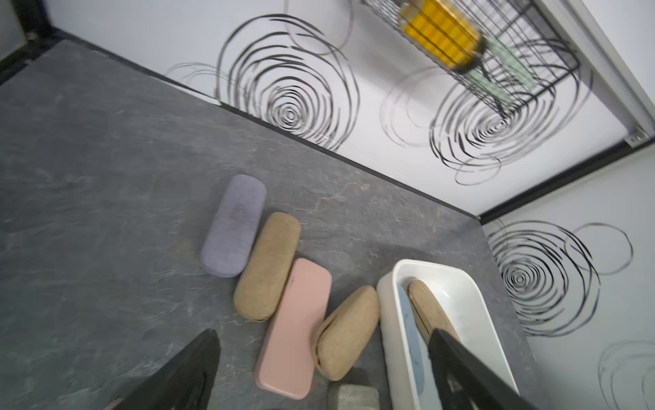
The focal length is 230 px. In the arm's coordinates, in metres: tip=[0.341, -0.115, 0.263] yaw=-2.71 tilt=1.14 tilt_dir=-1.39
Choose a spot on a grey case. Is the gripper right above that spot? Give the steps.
Grey case: at (230, 236)
Going straight down, the gripper lands at: (225, 363)
Gap right in the picture ≈ -0.031 m (measured parallel to the ground, though from here the point appears right of the landing spot)
Gap up in the picture ≈ 0.135 m
Picture right, in the arm's axes = (cos(yaw), sin(yaw)) = (cos(-2.71), sin(-2.71)) = (-0.908, -0.418)
Picture up, in the arm's axes = (-sin(yaw), cos(yaw)) = (0.418, -0.908)
Move = gap right × picture right + gap up × picture up = -0.031 × (-0.908, -0.418) + 0.135 × (0.418, -0.908) = (0.085, -0.110) m
Target = tip + move = (0.341, -0.115) + (0.085, -0.110) = (0.426, -0.225) m
Length of the move = √(0.085² + (-0.110)²) = 0.139 m
Lined up (within 0.02 m)? 0.139 ≥ 0.02, so no
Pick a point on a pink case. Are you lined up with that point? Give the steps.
Pink case: at (285, 365)
Going straight down, the gripper lands at: (225, 363)
Gap right in the picture ≈ 0.065 m
Gap up in the picture ≈ -0.001 m
Picture right, in the arm's axes = (cos(yaw), sin(yaw)) = (cos(-2.71), sin(-2.71)) = (-0.908, -0.418)
Picture up, in the arm's axes = (-sin(yaw), cos(yaw)) = (0.418, -0.908)
Move = gap right × picture right + gap up × picture up = 0.065 × (-0.908, -0.418) + (-0.001) × (0.418, -0.908) = (-0.059, -0.026) m
Target = tip + move = (0.341, -0.115) + (-0.059, -0.026) = (0.282, -0.141) m
Length of the move = √((-0.059)² + (-0.026)²) = 0.064 m
Lined up (within 0.02 m)? 0.064 ≥ 0.02, so no
